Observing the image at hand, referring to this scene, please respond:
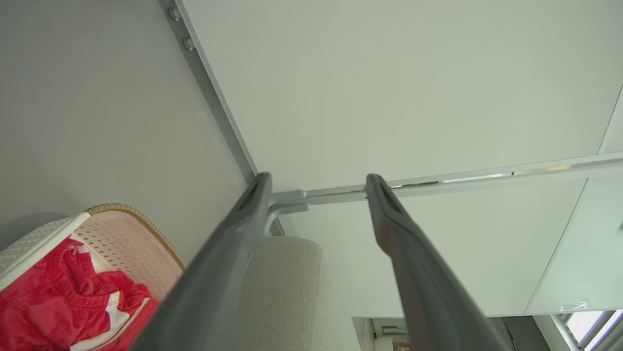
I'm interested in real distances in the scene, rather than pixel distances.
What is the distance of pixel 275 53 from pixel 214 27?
0.590ft

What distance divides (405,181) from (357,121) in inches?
11.49

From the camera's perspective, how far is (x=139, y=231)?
383 millimetres

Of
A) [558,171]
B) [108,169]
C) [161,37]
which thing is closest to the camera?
[108,169]

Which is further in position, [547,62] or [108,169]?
[547,62]

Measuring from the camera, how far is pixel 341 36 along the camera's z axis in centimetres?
62.1

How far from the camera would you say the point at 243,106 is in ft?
2.52

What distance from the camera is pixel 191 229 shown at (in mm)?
660

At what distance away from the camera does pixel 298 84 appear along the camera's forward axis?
0.71m

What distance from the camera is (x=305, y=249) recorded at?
721mm

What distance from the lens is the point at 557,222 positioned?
869mm

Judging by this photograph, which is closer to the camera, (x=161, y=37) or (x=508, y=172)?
(x=161, y=37)

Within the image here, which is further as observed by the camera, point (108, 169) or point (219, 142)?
point (219, 142)

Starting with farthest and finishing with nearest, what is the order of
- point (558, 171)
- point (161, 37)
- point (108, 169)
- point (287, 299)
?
point (558, 171), point (161, 37), point (287, 299), point (108, 169)

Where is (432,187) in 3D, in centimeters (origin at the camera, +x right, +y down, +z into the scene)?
(43.6, 7.2, 85.9)

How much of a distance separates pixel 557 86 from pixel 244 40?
86.1 cm

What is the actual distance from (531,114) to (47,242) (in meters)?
1.04

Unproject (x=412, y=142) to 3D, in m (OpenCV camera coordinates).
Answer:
(0.323, -0.083, 0.768)

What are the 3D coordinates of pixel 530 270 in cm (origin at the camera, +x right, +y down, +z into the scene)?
(99.4, 46.8, 103.9)

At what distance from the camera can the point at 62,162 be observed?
15.52 inches

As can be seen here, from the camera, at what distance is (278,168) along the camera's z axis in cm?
89.5

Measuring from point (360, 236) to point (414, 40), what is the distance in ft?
2.52

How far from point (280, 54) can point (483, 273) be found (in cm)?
127.3
